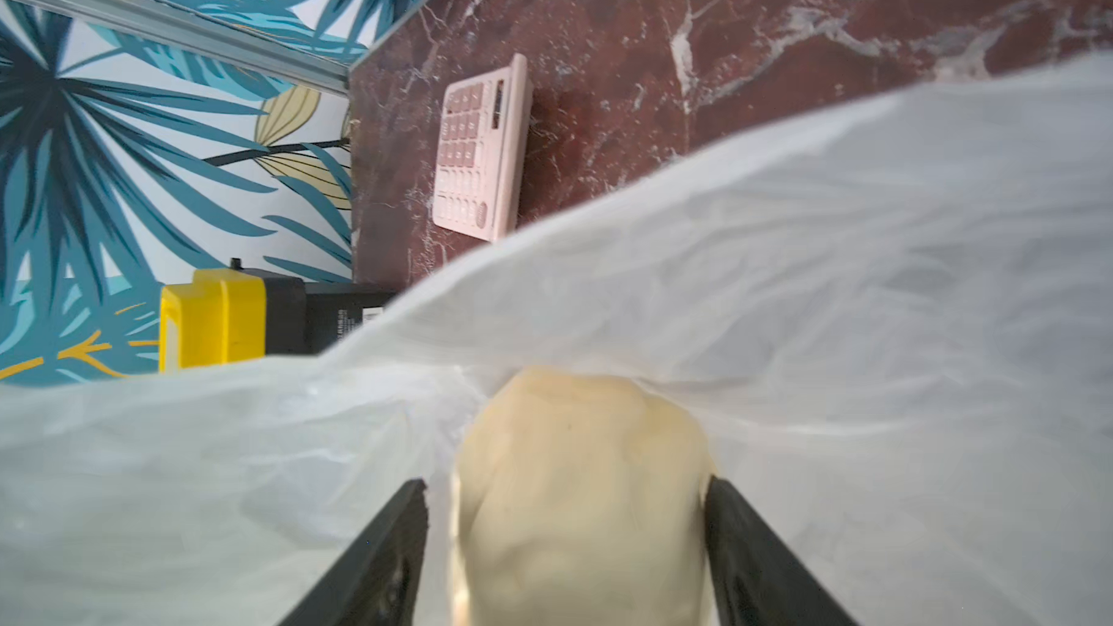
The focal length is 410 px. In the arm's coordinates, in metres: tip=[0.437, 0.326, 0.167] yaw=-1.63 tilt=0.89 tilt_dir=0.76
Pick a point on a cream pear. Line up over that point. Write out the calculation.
Cream pear: pixel (581, 516)
Going straight down, the gripper lands at: (564, 501)
Gap right in the image ≈ 0.010 m
Gap up in the image ≈ 0.002 m
Image right, in the arm's axes = (cos(yaw), sin(yaw)) = (cos(-1.63), sin(-1.63)) = (-0.059, -0.998)
Image up, in the arm's axes = (-sin(yaw), cos(yaw)) = (0.998, -0.059)
Move = gap right × image right + gap up × image up = 0.010 × (-0.059, -0.998) + 0.002 × (0.998, -0.059) = (0.001, -0.010) m
Goal = tip + move = (0.437, 0.326) + (0.001, -0.010) = (0.438, 0.316) m
Distance to move = √(0.001² + (-0.010)²) = 0.010 m
Lined up already (within 0.02 m)? 0.010 < 0.02, so yes
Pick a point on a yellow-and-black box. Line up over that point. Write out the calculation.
Yellow-and-black box: pixel (225, 317)
Going straight down, the gripper lands at: (564, 501)
Gap right in the image ≈ -0.336 m
Gap up in the image ≈ 0.033 m
Image right, in the arm's axes = (cos(yaw), sin(yaw)) = (cos(-1.63), sin(-1.63)) = (-0.059, -0.998)
Image up, in the arm's axes = (-sin(yaw), cos(yaw)) = (0.998, -0.059)
Move = gap right × image right + gap up × image up = -0.336 × (-0.059, -0.998) + 0.033 × (0.998, -0.059) = (0.053, 0.333) m
Goal = tip + move = (0.437, 0.326) + (0.053, 0.333) = (0.490, 0.659) m
Distance to move = √(0.053² + 0.333²) = 0.337 m
Lined up already (within 0.02 m)? 0.337 ≥ 0.02, so no
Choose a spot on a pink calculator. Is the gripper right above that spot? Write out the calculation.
Pink calculator: pixel (483, 146)
Going straight down, the gripper lands at: (564, 501)
Gap right in the image ≈ -0.186 m
Gap up in the image ≈ 0.157 m
Image right, in the arm's axes = (cos(yaw), sin(yaw)) = (cos(-1.63), sin(-1.63)) = (-0.059, -0.998)
Image up, in the arm's axes = (-sin(yaw), cos(yaw)) = (0.998, -0.059)
Move = gap right × image right + gap up × image up = -0.186 × (-0.059, -0.998) + 0.157 × (0.998, -0.059) = (0.168, 0.176) m
Goal = tip + move = (0.437, 0.326) + (0.168, 0.176) = (0.605, 0.502) m
Distance to move = √(0.168² + 0.176²) = 0.243 m
Lined up (within 0.02 m)? 0.243 ≥ 0.02, so no
